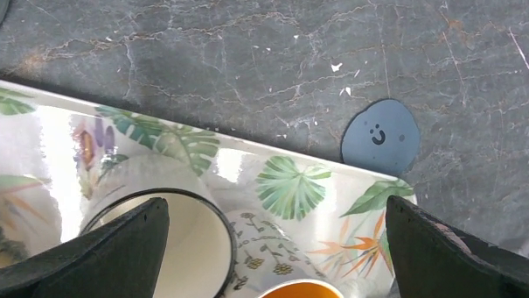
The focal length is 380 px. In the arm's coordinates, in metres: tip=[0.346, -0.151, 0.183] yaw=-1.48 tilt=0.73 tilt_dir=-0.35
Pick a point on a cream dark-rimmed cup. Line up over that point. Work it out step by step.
Cream dark-rimmed cup: at (149, 176)
Spot straight below the gripper: (201, 132)
Offset right in the image: about -0.043 m
Offset up in the image: about -0.017 m
Image right, in the arm's axes = (cos(yaw), sin(yaw)) = (cos(-1.48), sin(-1.48)) = (0.091, -0.996)
Image up, in the arm's axes = (-sin(yaw), cos(yaw)) = (0.996, 0.091)
Move = offset right * image right + offset up * image up = -0.043 * (0.091, -0.996) + (-0.017) * (0.996, 0.091) = (-0.021, 0.041) m
Target = tip + move = (0.346, -0.151) + (-0.021, 0.041) = (0.325, -0.110) m
Length of the move = sqrt((-0.021)^2 + 0.041^2) = 0.046 m
Lined up before moving (within 0.02 m)? 0.046 >= 0.02, so no
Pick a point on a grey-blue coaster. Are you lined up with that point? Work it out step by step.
Grey-blue coaster: at (380, 143)
Spot straight below the gripper: (201, 132)
Offset right in the image: about 0.177 m
Offset up in the image: about -0.023 m
Image right, in the arm's axes = (cos(yaw), sin(yaw)) = (cos(-1.48), sin(-1.48)) = (0.091, -0.996)
Image up, in the arm's axes = (-sin(yaw), cos(yaw)) = (0.996, 0.091)
Move = offset right * image right + offset up * image up = 0.177 * (0.091, -0.996) + (-0.023) * (0.996, 0.091) = (-0.007, -0.178) m
Target = tip + move = (0.346, -0.151) + (-0.007, -0.178) = (0.339, -0.329) m
Length of the move = sqrt((-0.007)^2 + (-0.178)^2) = 0.178 m
Lined up (within 0.02 m)? 0.178 >= 0.02, so no
